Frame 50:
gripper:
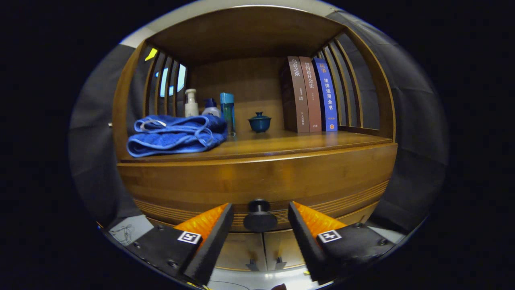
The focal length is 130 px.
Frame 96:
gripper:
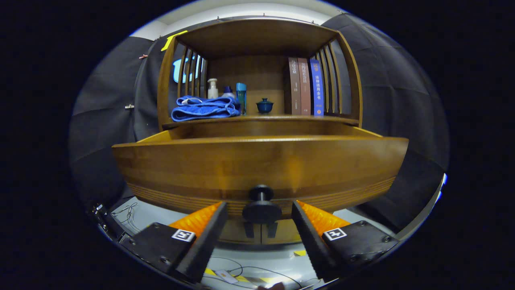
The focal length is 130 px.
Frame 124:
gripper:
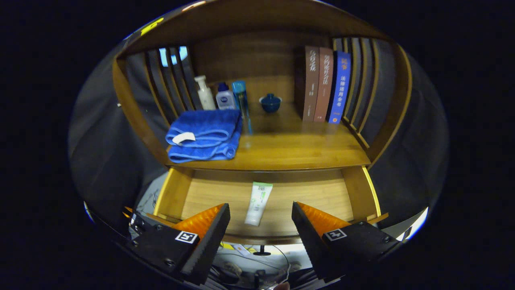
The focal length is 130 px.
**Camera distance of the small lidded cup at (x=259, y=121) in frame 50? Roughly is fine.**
I'd say 37 cm.

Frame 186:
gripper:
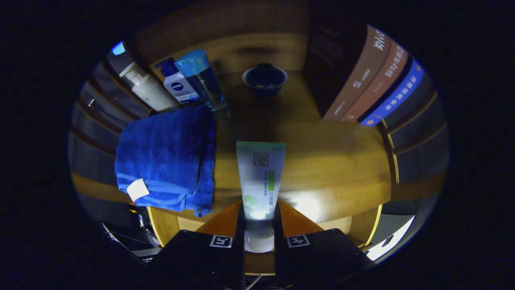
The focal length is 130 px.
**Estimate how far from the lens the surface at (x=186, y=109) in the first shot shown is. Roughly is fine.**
33 cm or so.

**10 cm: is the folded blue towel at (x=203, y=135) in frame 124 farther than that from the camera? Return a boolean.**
True

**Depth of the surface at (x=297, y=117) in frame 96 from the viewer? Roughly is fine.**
Maybe 27 cm.

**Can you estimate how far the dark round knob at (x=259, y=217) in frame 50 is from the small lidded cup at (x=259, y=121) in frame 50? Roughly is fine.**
Estimated: 30 cm.

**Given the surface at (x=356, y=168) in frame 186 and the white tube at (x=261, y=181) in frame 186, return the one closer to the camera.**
The white tube at (x=261, y=181) in frame 186 is the nearer one.

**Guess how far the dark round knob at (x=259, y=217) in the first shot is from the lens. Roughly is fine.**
12 cm.

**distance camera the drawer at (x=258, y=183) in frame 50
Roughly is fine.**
It's roughly 14 cm from the lens.

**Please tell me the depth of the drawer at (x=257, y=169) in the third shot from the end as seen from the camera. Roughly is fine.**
Somewhere near 13 cm.

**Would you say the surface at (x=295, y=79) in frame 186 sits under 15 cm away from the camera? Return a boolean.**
False

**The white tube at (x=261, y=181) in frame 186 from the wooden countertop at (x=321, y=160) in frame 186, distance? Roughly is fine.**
Close to 12 cm.

